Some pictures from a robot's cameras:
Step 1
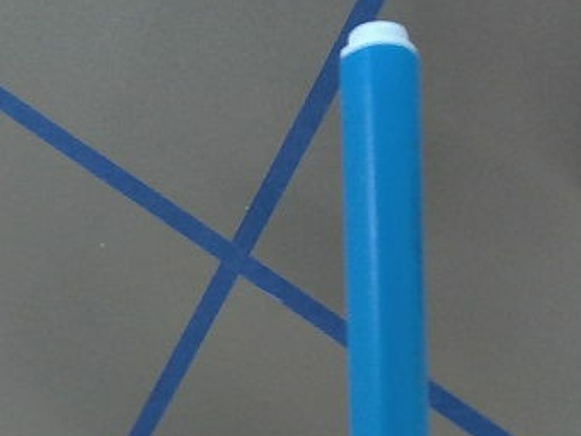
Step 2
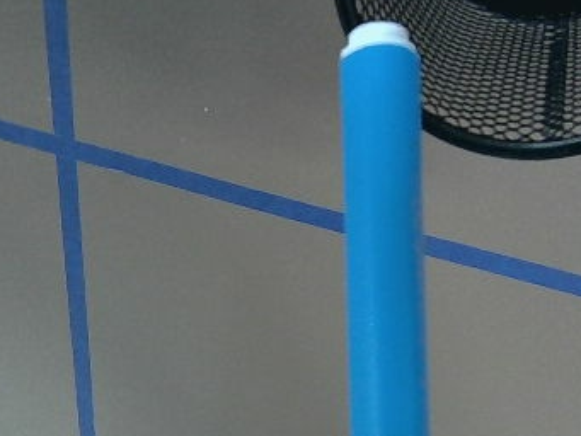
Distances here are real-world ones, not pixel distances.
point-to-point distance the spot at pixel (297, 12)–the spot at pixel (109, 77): 9 cm
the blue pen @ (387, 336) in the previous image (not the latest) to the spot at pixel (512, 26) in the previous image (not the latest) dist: 19 cm
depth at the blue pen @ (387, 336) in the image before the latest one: 14 cm
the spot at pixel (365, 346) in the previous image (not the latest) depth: 14 cm
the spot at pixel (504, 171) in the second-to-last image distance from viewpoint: 30 cm
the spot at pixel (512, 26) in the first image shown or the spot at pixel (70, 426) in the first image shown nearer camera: the spot at pixel (512, 26) in the first image shown
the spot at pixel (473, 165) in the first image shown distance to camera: 30 cm
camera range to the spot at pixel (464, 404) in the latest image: 37 cm
